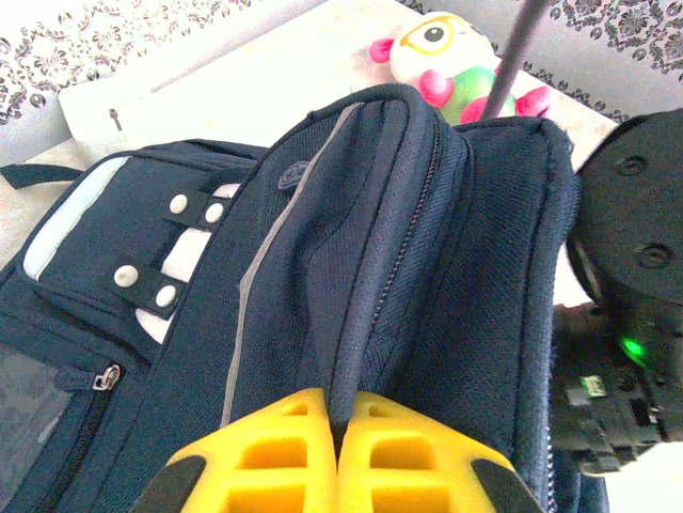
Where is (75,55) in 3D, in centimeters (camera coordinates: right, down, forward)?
(-25.5, -20.1, 40.8)

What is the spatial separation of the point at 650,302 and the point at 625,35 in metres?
0.588

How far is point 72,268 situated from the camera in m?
0.287

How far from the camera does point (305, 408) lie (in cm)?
8.2

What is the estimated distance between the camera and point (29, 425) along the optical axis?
0.246 metres

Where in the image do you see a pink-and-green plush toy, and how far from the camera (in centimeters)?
(454, 64), 44.6 centimeters

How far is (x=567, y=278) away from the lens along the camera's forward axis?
0.401 metres

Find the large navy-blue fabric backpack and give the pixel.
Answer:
(427, 266)

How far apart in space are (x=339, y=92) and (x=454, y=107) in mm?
144

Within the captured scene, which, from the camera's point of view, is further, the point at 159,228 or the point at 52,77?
the point at 52,77

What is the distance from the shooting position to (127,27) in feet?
1.409

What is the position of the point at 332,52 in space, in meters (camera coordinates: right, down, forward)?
(-0.003, -0.271, 0.548)

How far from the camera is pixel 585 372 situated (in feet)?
0.507

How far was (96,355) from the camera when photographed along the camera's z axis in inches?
10.50

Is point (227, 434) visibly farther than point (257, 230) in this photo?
No

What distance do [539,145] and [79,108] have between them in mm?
450

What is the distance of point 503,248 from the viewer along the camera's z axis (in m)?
0.091

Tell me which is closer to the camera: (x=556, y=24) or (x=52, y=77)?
(x=52, y=77)

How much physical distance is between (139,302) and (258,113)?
0.957 feet
